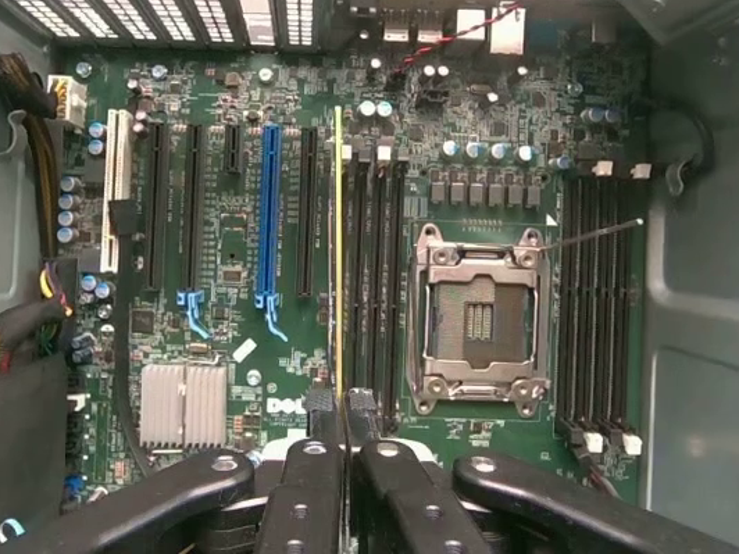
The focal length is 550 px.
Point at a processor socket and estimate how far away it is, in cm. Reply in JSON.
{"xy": [477, 320], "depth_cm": 29.5}
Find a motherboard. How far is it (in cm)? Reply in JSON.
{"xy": [228, 306], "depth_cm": 29.7}
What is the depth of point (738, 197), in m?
0.243
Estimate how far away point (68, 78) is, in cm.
27.6
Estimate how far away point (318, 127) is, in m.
0.299
